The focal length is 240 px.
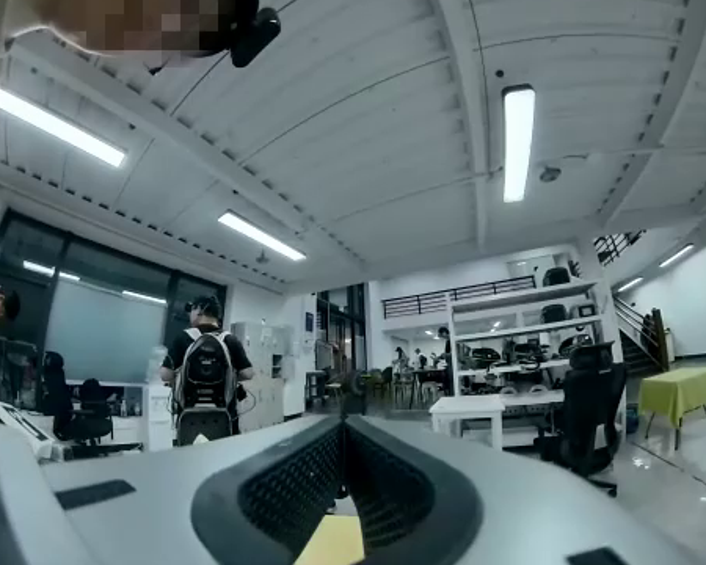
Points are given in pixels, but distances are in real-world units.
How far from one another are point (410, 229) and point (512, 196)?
4.723ft

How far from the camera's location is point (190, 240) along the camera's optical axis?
3.157 meters

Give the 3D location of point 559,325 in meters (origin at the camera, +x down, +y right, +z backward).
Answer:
(0.445, 2.319, -2.154)

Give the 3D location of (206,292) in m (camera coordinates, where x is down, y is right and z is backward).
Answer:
(0.154, -2.616, -3.819)

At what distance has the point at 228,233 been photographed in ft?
10.067

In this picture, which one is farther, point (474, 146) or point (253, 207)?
point (253, 207)

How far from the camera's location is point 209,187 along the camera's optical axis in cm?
222.1

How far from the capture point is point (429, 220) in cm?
299.4

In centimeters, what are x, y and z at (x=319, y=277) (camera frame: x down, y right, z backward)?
(-10.9, -65.2, -454.7)

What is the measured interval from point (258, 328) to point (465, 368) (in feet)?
10.269

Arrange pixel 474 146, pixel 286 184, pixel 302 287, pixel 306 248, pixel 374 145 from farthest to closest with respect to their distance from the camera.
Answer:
pixel 302 287, pixel 306 248, pixel 286 184, pixel 374 145, pixel 474 146

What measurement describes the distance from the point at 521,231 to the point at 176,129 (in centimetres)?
430.1

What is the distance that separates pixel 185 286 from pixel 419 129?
4042 millimetres

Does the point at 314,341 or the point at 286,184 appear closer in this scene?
the point at 286,184

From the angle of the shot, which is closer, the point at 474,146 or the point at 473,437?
the point at 474,146

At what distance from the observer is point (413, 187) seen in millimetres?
2423

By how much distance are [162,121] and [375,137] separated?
1.714 meters

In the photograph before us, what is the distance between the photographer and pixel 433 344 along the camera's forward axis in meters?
6.062

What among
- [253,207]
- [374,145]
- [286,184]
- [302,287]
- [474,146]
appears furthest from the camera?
[302,287]

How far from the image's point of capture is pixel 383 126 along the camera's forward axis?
5.703 feet

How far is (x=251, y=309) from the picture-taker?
13.536 feet

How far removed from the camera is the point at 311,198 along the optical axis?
2.543 m

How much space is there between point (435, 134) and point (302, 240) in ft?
7.392
